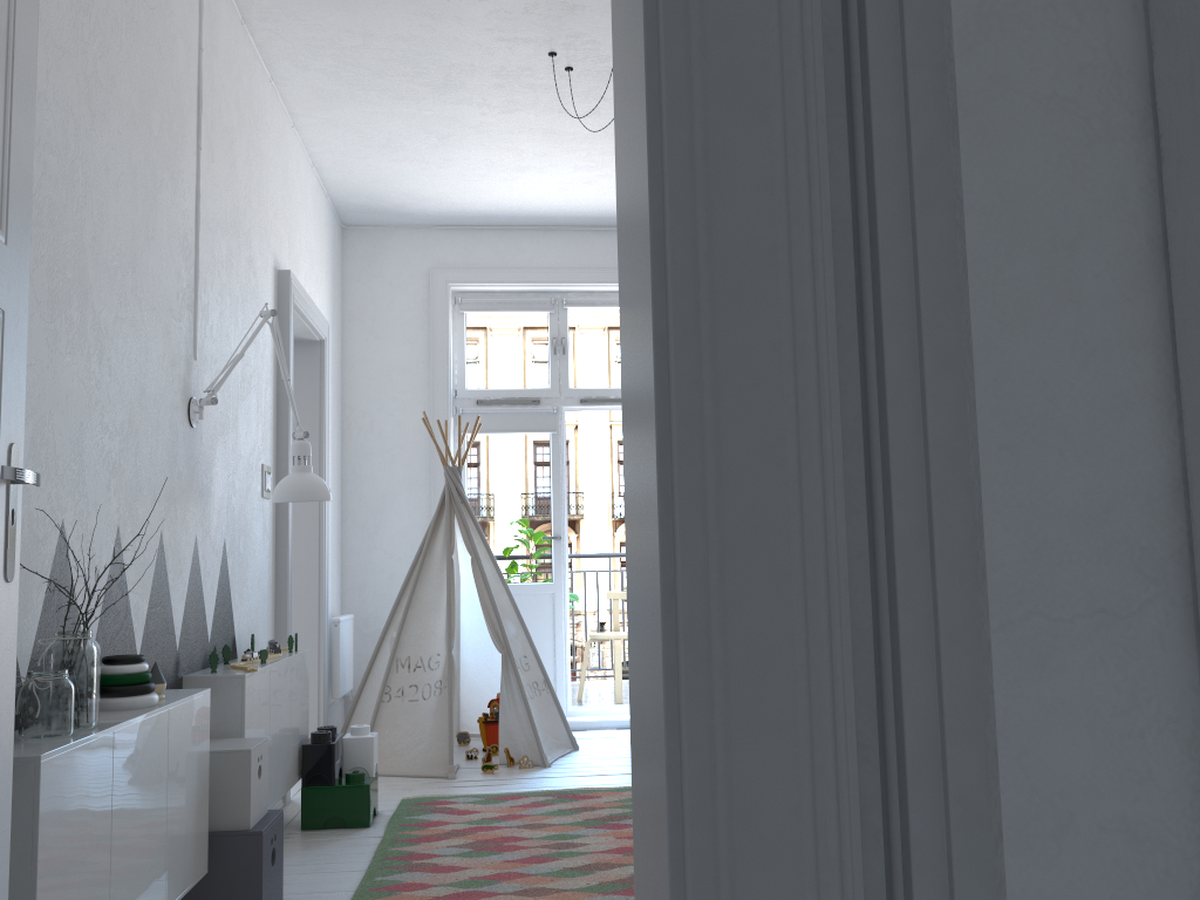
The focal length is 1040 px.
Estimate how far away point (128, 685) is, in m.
2.292
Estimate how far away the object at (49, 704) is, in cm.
187.7
